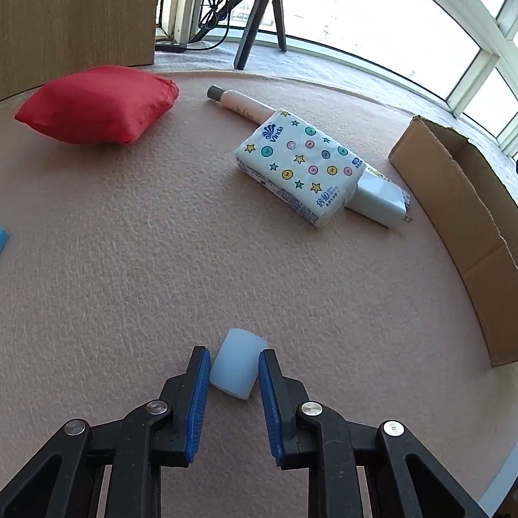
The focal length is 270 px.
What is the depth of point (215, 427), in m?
0.113
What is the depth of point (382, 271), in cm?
17.1
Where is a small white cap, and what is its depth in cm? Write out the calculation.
Pixel: (236, 366)
Endpoints: (226, 392), (250, 332)
Span in pixels = sqrt((250 - 226)^2 + (392 - 332)^2) = 65 px
Actual span ≈ 3.0 cm
Distance = focal length * actual span / span in pixels = 270 * 3.0 / 65 = 12.5 cm
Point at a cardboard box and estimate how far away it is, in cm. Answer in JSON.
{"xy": [426, 155], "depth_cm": 19.3}
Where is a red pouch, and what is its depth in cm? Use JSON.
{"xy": [102, 103], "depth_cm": 13.0}
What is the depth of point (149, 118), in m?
0.162
